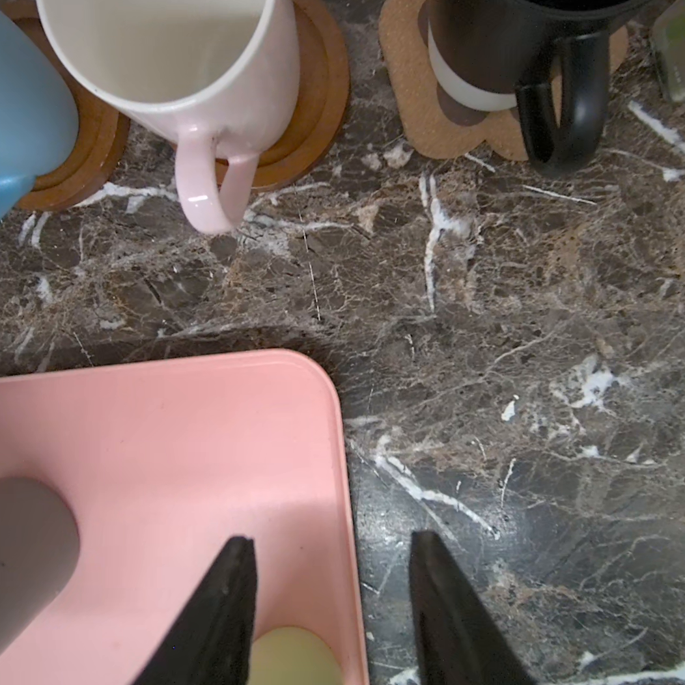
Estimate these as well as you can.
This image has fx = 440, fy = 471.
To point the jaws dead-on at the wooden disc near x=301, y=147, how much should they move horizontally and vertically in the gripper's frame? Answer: Left: 1.4cm; up: 5.4cm.
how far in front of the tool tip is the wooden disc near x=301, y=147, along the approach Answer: Roughly 18.7cm.
